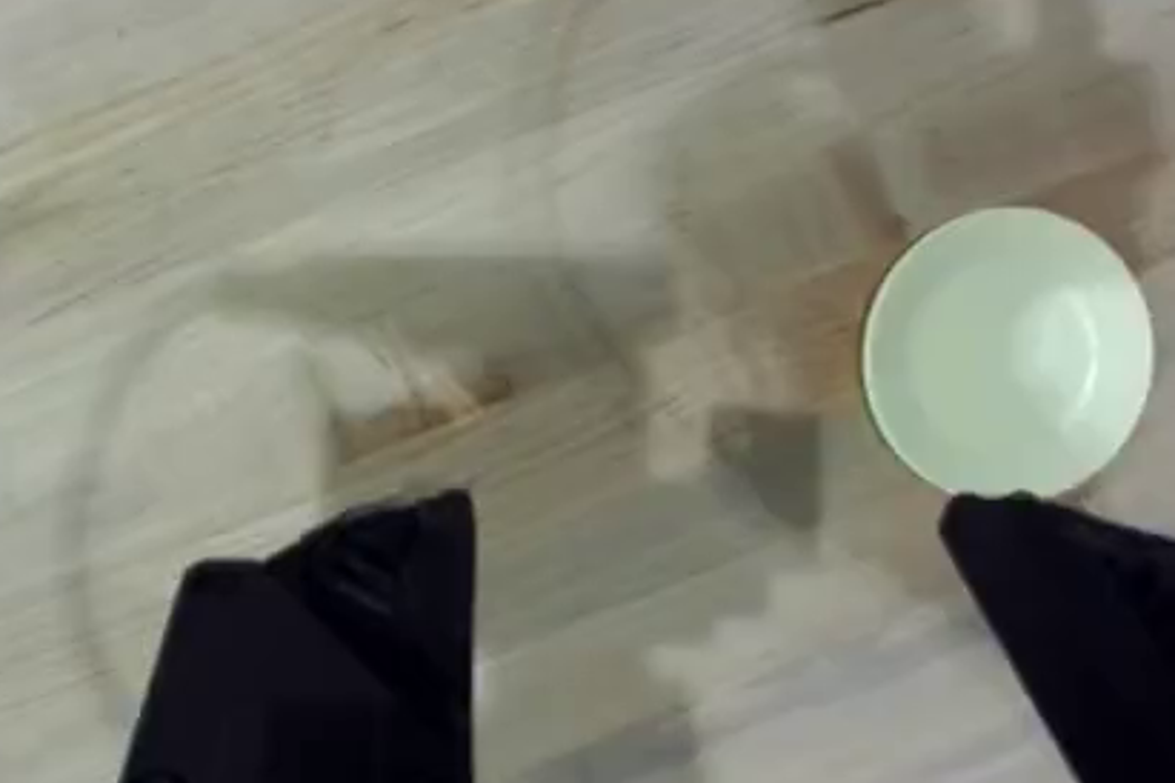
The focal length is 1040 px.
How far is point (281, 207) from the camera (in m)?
0.394
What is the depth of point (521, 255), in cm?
39.9
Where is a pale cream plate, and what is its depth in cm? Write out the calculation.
Position in the image: (1007, 327)
Edges: (864, 352), (1153, 352)
Size in pixels = 1153 - 864 = 289 px
True size ≈ 11.4 cm
Distance = focal length × true size / size in pixels = 1040 × 11.4 / 289 = 41.0 cm
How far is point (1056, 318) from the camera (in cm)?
40.6
